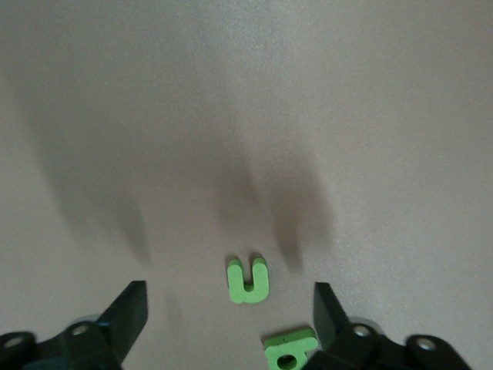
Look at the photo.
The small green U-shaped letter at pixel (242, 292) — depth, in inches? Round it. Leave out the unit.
7

